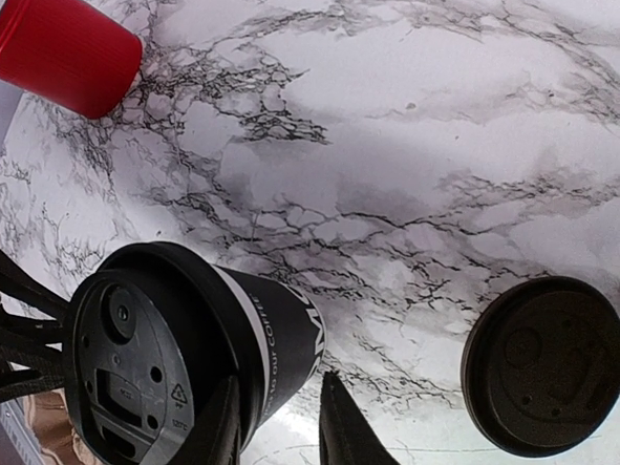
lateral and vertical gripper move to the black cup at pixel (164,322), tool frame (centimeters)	3.1 to the left, then 2.0 up
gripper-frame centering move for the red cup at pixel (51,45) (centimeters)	19.2 to the left, then 10.5 up
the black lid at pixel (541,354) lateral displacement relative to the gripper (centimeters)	11.6 to the right
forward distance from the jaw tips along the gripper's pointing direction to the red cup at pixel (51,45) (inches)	8.8
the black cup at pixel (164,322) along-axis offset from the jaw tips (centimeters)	0.8
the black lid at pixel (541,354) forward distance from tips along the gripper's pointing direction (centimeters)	1.9
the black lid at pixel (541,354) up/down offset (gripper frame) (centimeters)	2.3 down
